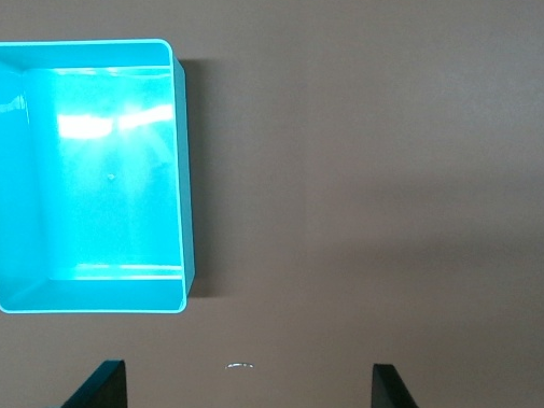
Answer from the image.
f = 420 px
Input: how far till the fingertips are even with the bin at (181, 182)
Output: I'd say 363 millimetres.
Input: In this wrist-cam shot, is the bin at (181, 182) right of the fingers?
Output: no
